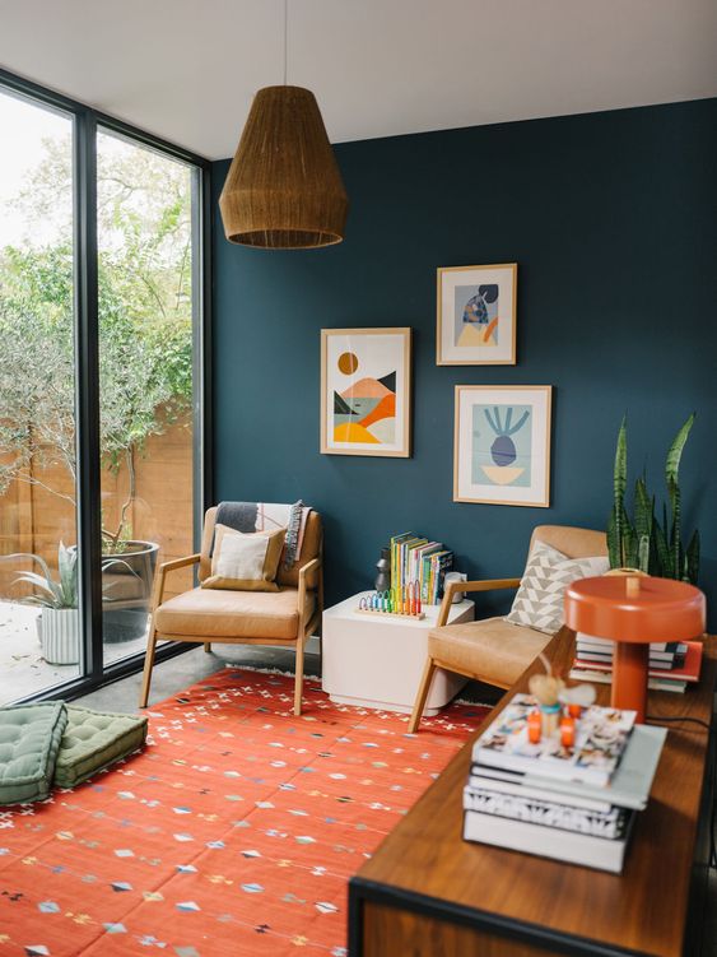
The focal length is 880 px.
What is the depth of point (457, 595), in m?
4.29
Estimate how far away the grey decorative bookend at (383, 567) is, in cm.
437.5
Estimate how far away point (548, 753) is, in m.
1.50
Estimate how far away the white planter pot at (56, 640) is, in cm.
411.3
